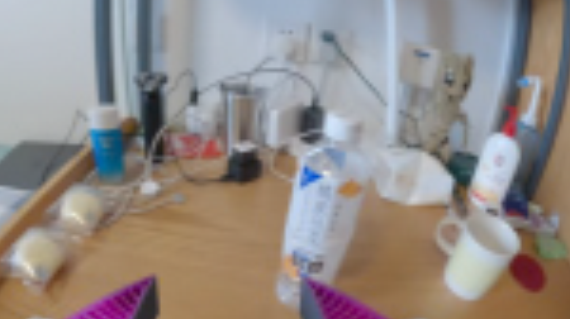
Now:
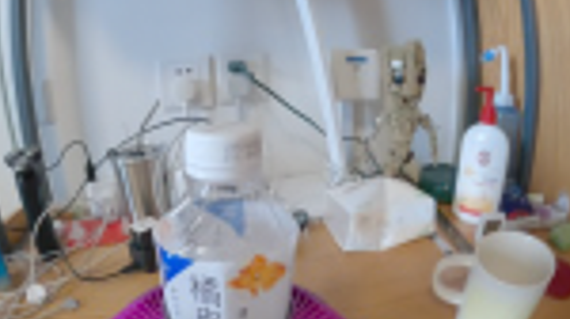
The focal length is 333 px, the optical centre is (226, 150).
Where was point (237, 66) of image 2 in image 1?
[329, 37]
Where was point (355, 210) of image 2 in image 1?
[396, 169]
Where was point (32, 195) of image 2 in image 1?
[154, 111]
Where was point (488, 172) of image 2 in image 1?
[499, 172]
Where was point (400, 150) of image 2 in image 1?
[440, 134]
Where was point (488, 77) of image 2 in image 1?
[522, 97]
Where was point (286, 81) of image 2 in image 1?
[364, 56]
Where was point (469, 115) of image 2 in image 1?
[499, 122]
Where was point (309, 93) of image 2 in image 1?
[380, 71]
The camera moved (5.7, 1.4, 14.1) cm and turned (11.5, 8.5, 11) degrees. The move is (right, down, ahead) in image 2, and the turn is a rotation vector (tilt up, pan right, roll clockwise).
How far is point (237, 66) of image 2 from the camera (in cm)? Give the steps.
Same point in image 1: (329, 37)
Lens distortion: too large to triangulate
Estimated depth ~ 52.0 cm
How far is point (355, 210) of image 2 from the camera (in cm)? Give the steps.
Same point in image 1: (396, 169)
Lens distortion: too large to triangulate
Estimated depth ~ 35.4 cm
